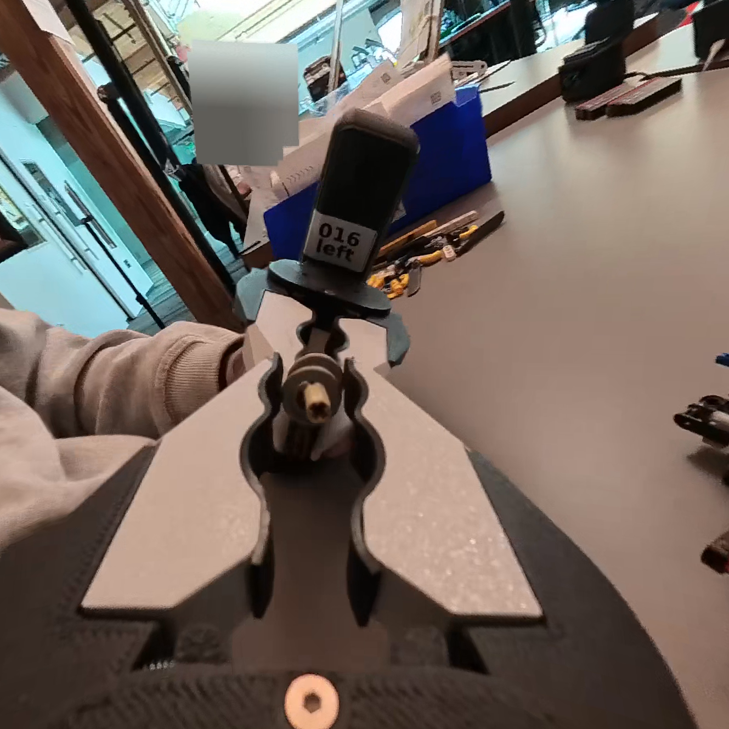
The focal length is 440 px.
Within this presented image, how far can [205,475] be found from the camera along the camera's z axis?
82mm

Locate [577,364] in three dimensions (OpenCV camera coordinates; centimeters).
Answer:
(11.1, 0.3, 25.4)

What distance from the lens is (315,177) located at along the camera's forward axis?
0.553m

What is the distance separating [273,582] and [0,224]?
710 mm

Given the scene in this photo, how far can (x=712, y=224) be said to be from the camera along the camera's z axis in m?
0.308

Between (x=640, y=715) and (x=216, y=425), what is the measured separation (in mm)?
84

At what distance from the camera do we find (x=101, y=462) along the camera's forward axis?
0.798 ft

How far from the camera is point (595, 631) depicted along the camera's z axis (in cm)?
6.2

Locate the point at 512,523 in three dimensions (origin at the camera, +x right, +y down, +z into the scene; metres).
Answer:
(0.025, 0.028, 0.079)

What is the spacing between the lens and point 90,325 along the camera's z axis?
422.6 cm

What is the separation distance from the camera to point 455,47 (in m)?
4.179

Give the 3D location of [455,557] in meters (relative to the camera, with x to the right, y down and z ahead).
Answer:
(0.014, 0.032, 0.071)

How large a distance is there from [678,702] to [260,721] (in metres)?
0.051

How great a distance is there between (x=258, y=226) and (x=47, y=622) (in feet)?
3.452

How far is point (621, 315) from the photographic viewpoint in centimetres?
27.2

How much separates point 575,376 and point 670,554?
4.19 inches

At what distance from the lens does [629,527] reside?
170 mm
